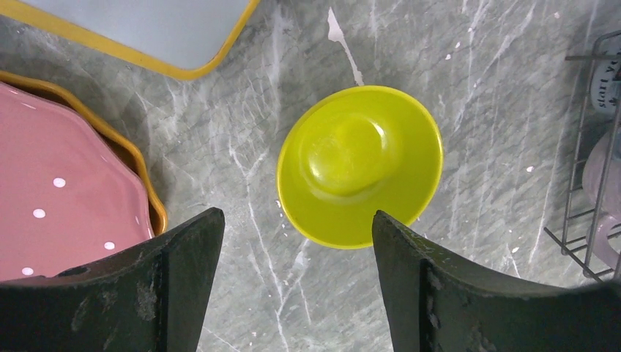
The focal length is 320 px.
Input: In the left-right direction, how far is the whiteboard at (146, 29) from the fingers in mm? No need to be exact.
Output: left: 66 millimeters
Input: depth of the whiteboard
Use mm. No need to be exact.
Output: 138 millimeters
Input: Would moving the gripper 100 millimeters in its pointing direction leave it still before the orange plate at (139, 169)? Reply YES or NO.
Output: NO
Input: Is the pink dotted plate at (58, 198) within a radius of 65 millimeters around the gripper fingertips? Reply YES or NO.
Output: NO
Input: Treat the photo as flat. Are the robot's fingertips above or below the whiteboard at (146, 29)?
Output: below
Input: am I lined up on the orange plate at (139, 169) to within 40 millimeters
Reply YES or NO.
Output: NO
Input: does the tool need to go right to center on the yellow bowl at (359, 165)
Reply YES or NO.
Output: YES
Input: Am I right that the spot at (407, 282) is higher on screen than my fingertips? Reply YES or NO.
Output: NO
